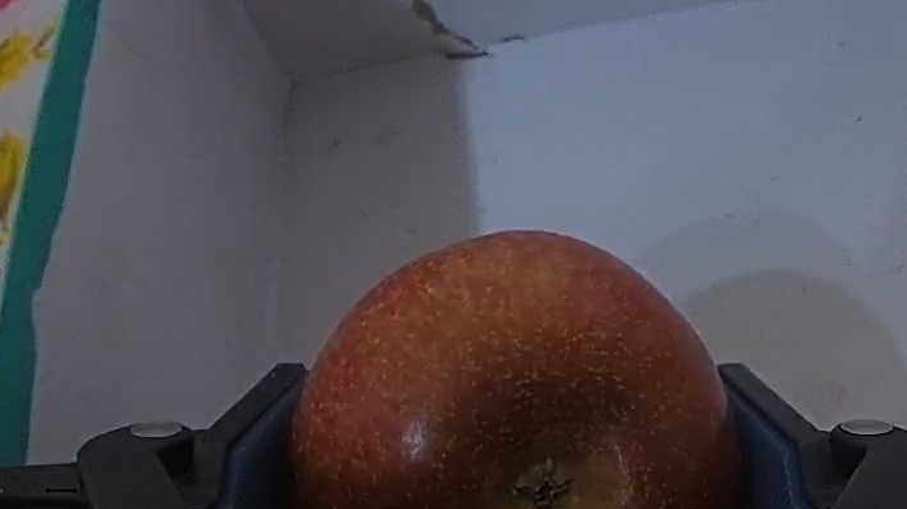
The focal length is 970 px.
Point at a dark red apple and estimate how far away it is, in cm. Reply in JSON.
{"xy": [513, 446], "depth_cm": 10.1}
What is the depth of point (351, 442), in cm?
10.3
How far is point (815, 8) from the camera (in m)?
0.27
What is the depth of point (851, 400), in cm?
20.3
